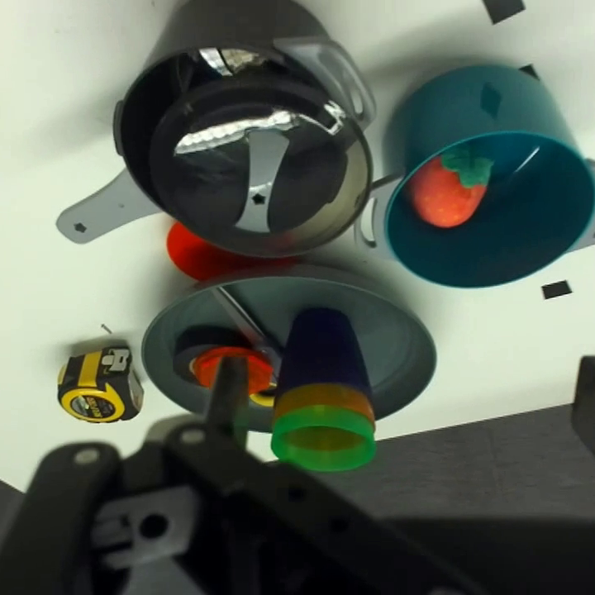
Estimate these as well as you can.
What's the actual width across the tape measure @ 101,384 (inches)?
about 2.9 inches
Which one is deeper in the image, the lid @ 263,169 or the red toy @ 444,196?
the red toy
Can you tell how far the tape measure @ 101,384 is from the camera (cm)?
about 54.5 centimetres
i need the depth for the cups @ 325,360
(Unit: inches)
about 18.0 inches
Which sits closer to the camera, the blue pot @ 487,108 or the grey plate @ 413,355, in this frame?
the blue pot
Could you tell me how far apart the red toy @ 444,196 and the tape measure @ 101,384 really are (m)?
about 0.348 metres
